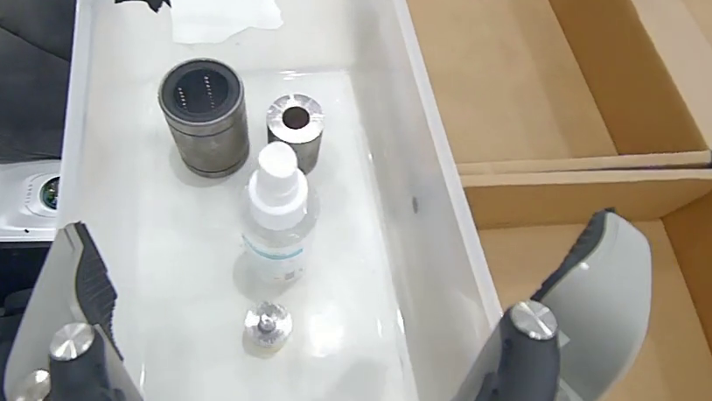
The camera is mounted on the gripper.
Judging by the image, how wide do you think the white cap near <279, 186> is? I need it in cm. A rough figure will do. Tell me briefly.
The physical width of the white cap near <279, 186> comes out to 3 centimeters.
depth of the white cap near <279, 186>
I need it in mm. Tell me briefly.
In this image, the depth of the white cap near <279, 186> is roughly 188 millimeters.
